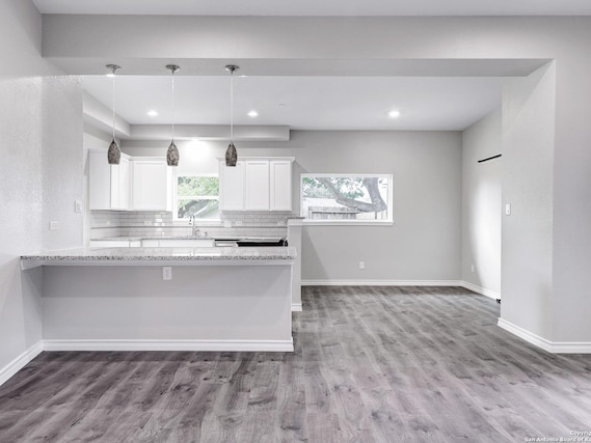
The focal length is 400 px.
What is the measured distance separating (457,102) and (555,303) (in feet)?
9.88

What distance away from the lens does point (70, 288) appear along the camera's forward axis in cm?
335

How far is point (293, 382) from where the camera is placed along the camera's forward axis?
110 inches

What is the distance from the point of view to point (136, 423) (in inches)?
86.2

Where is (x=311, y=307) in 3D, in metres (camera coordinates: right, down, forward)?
(0.20, 1.12, 5.25)

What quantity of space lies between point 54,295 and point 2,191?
107 centimetres

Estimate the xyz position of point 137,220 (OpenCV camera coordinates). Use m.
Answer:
(-2.73, -0.02, 6.88)

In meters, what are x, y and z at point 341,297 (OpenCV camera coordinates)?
(0.67, 1.12, 5.98)

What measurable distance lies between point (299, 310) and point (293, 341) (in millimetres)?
1292

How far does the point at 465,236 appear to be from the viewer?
6.91 metres

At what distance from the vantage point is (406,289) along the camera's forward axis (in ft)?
21.8

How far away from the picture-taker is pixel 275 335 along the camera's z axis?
3430mm

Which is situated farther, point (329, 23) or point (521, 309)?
point (521, 309)

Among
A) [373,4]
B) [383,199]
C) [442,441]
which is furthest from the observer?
[383,199]

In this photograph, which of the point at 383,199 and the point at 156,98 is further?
the point at 383,199

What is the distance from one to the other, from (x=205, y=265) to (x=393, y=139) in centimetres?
479

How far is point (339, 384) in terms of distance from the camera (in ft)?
9.11

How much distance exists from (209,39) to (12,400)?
2923 millimetres

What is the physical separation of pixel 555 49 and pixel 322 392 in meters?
3.32

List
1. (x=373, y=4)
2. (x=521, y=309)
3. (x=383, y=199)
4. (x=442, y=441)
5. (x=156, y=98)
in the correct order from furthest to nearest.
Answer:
(x=383, y=199) → (x=156, y=98) → (x=521, y=309) → (x=373, y=4) → (x=442, y=441)

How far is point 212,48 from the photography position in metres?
3.28

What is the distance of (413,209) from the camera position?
7069 millimetres

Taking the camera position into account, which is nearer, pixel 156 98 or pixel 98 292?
pixel 98 292
